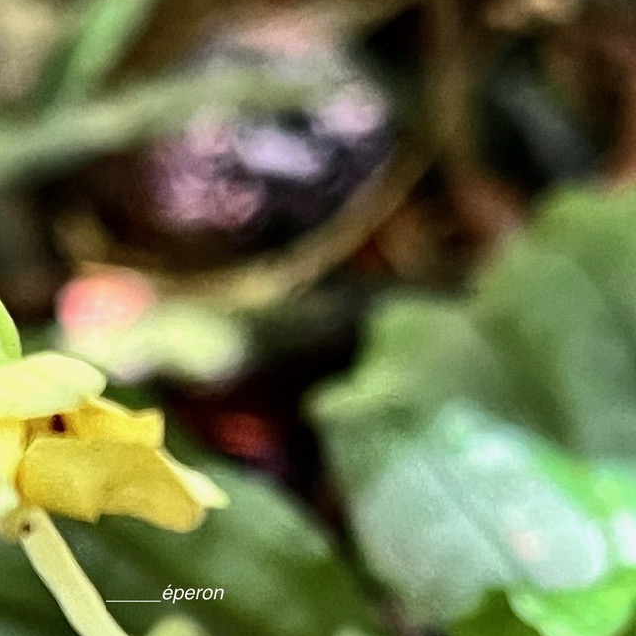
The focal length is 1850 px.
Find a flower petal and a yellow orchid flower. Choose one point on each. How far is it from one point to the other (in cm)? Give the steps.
Flower petal: pixel (113, 483), depth ≈ 11.7 cm
Yellow orchid flower: pixel (75, 451), depth ≈ 11.3 cm
Gap across the image ≈ 0.3 cm
Depth gap = 11.7 − 11.3 = 0.4 cm
Straight-line distance = √(gap across the image² + depth gap²) = √(0.3² + 0.4²) = 0.5 cm
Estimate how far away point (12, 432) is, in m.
0.112
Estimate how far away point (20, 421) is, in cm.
11.2
